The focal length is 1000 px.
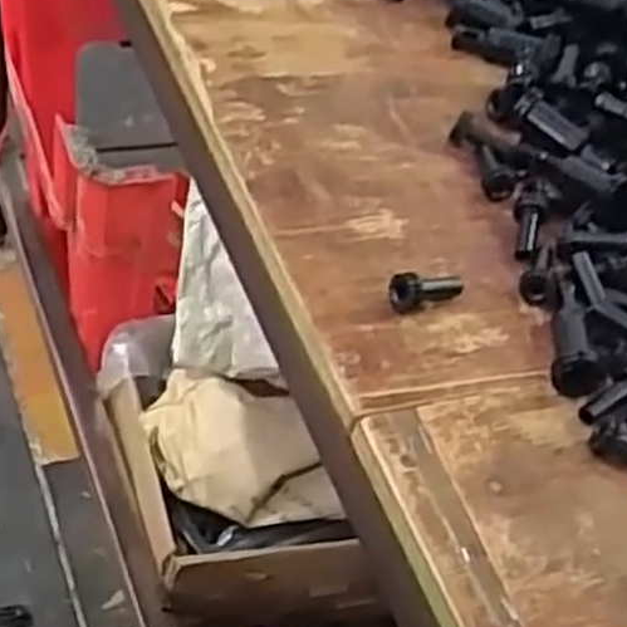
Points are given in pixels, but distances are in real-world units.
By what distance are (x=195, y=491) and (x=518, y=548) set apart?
602 mm

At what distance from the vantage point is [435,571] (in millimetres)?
409

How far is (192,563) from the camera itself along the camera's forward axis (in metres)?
0.942

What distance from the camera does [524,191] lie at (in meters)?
0.570

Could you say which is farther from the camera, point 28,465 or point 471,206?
point 28,465

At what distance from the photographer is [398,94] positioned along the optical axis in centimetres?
62.2

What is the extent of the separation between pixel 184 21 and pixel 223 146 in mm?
109

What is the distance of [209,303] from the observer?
85.0 cm

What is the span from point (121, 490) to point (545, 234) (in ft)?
2.027

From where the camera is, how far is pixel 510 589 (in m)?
0.409

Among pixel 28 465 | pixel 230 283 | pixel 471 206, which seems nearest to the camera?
pixel 471 206

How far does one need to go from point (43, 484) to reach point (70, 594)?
0.482ft

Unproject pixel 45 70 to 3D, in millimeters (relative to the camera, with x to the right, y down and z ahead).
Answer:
(-312, -279, 1198)

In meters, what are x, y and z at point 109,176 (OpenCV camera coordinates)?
(-0.175, -0.115, 0.872)

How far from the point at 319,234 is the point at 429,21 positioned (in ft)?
0.732

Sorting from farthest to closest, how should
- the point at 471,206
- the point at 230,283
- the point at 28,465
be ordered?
1. the point at 28,465
2. the point at 230,283
3. the point at 471,206

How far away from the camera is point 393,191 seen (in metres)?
0.564

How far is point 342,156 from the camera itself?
1.873 feet

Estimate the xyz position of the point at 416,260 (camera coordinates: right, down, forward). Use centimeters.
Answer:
(5.3, -2.6, 52.9)

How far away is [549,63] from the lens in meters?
0.653

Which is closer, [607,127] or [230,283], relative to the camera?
[607,127]

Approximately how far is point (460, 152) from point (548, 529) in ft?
0.810
